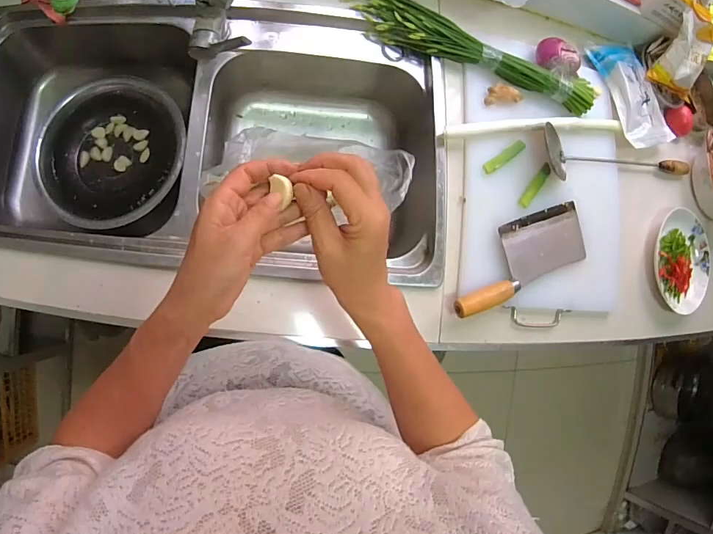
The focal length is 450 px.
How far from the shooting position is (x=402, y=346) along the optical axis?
0.380 m

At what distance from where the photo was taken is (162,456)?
27.1 centimetres

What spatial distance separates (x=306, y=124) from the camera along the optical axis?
0.788m

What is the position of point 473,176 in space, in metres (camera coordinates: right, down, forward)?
(0.176, -0.129, 0.646)

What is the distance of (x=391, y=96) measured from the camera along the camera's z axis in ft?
2.407

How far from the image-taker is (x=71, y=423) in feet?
1.023

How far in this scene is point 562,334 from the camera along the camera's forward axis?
2.212 feet

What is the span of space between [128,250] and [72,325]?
77.9 cm

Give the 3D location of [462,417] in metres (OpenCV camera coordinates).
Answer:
(0.104, 0.143, 0.406)

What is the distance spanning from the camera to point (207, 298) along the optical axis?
313 millimetres

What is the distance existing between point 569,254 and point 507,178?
16.2 centimetres

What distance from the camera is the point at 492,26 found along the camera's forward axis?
685 millimetres

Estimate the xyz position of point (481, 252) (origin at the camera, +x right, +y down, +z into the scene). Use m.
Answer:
(0.181, -0.018, 0.634)

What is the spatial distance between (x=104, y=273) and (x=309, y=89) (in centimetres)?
47.0

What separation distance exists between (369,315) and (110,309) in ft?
1.223

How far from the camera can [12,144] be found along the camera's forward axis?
2.079 ft
